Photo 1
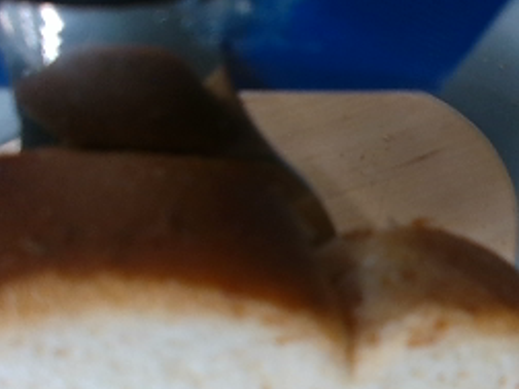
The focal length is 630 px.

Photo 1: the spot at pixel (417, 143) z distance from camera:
16.0 centimetres
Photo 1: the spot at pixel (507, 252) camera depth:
17.4 centimetres
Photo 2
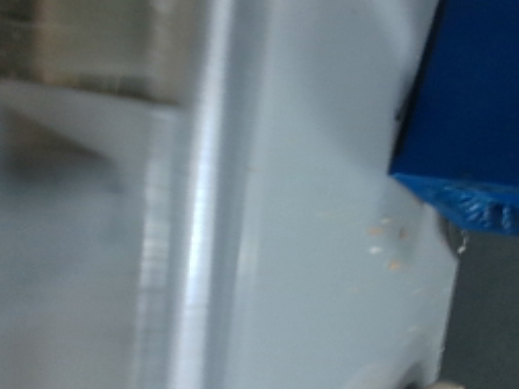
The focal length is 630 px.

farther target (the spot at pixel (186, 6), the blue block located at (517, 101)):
The blue block located at (517, 101)
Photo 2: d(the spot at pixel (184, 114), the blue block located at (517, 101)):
7.4 centimetres
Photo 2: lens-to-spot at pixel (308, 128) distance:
10.1 centimetres
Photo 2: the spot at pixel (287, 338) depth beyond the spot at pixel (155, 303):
2.3 centimetres
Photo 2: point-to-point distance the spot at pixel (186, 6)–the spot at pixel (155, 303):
3.9 centimetres
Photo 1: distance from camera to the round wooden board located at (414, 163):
16.2 centimetres
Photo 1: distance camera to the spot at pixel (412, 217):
16.8 centimetres
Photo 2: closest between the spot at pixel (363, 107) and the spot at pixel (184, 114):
The spot at pixel (184, 114)
